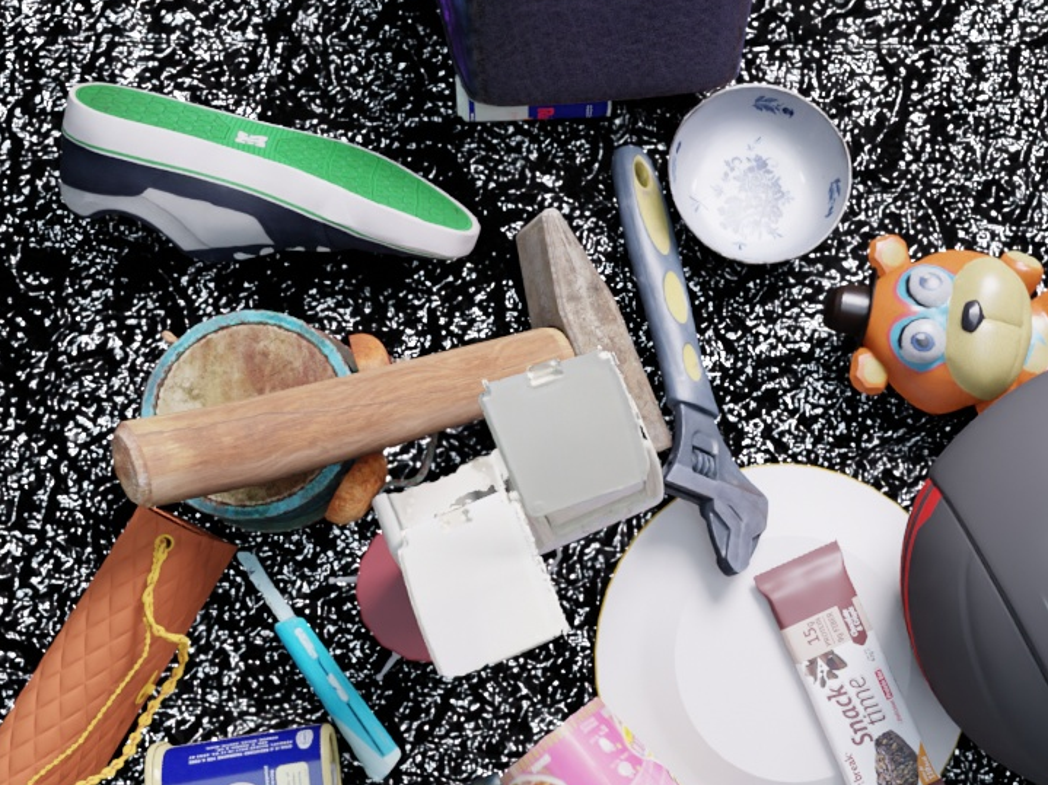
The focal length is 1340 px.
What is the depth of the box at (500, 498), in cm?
64.1
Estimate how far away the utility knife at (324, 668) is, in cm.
75.5
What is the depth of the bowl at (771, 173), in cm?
83.1
